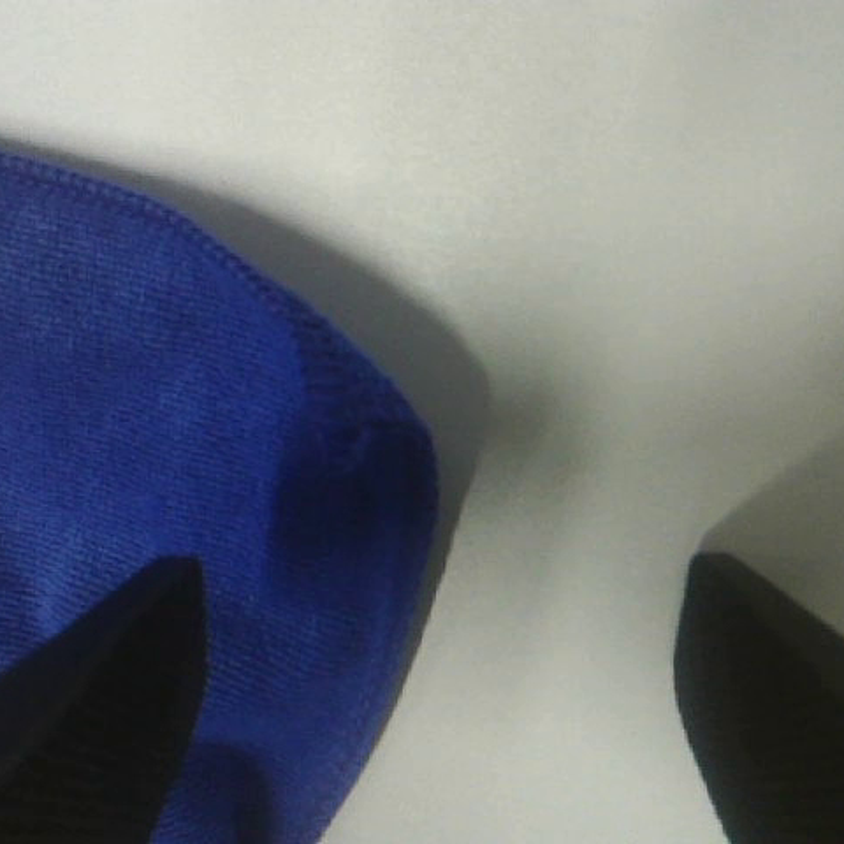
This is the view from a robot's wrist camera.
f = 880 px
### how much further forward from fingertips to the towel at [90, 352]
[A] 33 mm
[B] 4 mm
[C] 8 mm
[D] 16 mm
A

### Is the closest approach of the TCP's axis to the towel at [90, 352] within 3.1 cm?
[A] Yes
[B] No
B

